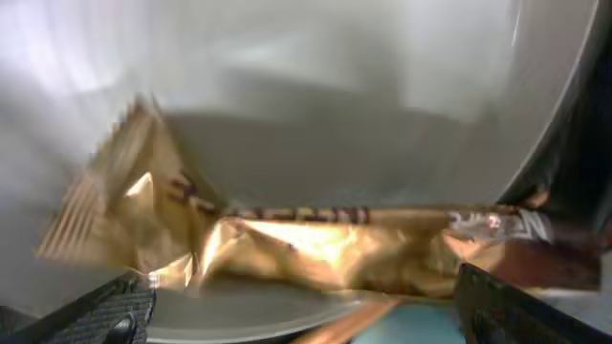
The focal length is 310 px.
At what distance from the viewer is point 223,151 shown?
0.098 metres

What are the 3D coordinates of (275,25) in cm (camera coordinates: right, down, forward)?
(-0.9, -4.1, 8.7)

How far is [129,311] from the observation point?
0.083 metres

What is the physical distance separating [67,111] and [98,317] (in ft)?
0.174

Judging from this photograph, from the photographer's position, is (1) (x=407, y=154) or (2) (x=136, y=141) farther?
(1) (x=407, y=154)

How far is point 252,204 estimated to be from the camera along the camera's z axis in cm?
10.9

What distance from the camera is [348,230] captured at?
9.7 centimetres

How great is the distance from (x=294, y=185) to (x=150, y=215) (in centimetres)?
4.7

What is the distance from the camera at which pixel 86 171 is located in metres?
0.088

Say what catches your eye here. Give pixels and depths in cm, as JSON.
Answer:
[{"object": "plate", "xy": [335, 86], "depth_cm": 9.9}, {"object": "gold-brown wrapper", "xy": [316, 244], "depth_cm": 9.8}]

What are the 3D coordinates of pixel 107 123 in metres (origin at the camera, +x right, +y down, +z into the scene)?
(-0.055, -0.014, 0.086)

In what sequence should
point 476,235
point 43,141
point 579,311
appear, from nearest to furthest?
point 43,141
point 476,235
point 579,311

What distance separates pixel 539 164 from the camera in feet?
0.470

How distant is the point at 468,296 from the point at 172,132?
0.324 ft

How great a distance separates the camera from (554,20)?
0.093 m

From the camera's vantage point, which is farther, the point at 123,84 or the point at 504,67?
the point at 504,67

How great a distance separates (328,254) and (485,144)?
0.230ft

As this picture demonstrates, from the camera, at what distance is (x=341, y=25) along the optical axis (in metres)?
0.092
